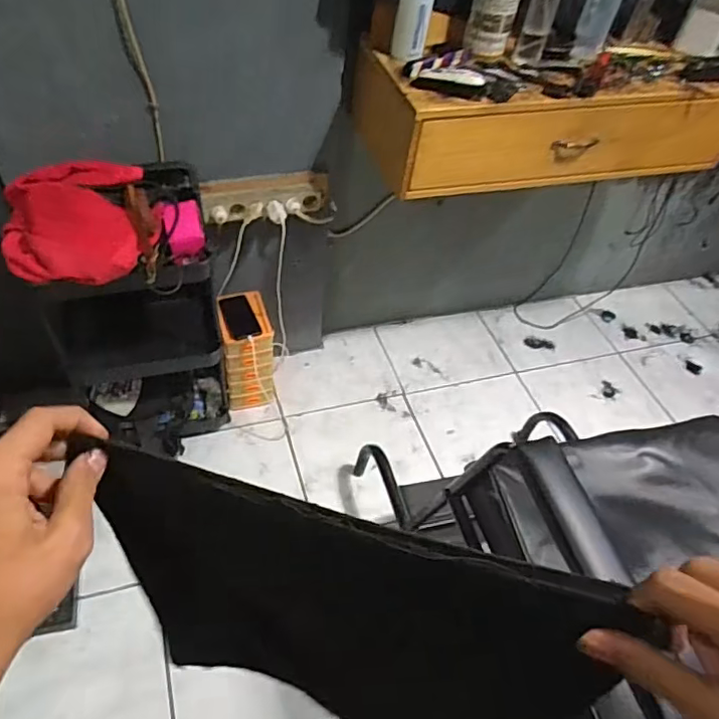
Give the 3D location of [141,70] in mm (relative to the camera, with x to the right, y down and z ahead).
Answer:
(-424, -557, 1082)

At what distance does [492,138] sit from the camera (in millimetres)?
1137

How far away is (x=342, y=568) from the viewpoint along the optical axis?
0.506m

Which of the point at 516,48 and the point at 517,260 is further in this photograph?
the point at 517,260

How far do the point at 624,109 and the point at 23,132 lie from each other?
3.830ft

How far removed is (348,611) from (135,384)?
1.139 m

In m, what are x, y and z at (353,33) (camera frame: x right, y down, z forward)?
(-0.016, -0.656, 1.168)

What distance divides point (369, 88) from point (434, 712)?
1210 mm

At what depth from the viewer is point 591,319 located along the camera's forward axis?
2056mm

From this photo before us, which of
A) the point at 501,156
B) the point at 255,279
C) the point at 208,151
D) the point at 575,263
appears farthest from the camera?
the point at 575,263

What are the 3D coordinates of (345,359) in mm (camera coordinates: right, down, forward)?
(-50, 2, 1835)

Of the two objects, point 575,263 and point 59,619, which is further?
point 575,263

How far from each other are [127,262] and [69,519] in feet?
2.804

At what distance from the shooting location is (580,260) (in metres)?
1.978

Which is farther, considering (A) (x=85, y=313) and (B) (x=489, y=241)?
(B) (x=489, y=241)

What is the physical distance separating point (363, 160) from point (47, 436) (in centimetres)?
126.1

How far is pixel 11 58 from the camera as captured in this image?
977 mm

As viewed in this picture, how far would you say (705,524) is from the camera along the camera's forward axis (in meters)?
0.928

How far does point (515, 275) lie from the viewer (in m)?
1.948

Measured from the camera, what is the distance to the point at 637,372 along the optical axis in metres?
1.916

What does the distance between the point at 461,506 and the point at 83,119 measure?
1.026 m

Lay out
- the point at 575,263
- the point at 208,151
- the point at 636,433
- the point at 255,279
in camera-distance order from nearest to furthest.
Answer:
the point at 636,433 → the point at 208,151 → the point at 255,279 → the point at 575,263

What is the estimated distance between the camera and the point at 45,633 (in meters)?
1.172
